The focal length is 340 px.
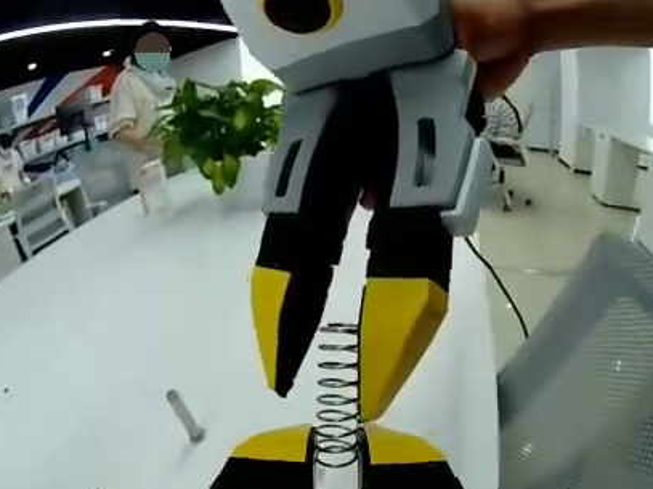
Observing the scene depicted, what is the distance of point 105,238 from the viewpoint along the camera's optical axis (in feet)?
2.603

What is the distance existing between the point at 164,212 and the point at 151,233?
15.8 cm

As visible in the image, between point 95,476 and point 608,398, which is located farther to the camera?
point 95,476

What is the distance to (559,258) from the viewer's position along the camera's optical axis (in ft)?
6.337

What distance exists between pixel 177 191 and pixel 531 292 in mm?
1847

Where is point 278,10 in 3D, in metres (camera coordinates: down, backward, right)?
(-0.080, -0.095, -0.017)

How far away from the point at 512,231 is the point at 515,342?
1.279 meters

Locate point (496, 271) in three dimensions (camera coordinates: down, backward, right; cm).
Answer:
(15.5, -190.4, 104.8)

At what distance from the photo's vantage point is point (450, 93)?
103mm

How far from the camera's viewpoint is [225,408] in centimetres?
28.0

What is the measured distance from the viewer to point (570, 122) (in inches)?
143.47

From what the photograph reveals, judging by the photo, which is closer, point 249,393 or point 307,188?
point 307,188

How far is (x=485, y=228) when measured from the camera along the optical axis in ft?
8.093

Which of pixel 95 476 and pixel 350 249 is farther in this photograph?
pixel 350 249

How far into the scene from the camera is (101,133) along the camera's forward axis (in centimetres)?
422.3

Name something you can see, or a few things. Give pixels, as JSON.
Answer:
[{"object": "spring", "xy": [337, 392]}]

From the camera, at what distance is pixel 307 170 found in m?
0.131

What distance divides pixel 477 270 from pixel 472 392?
0.728ft
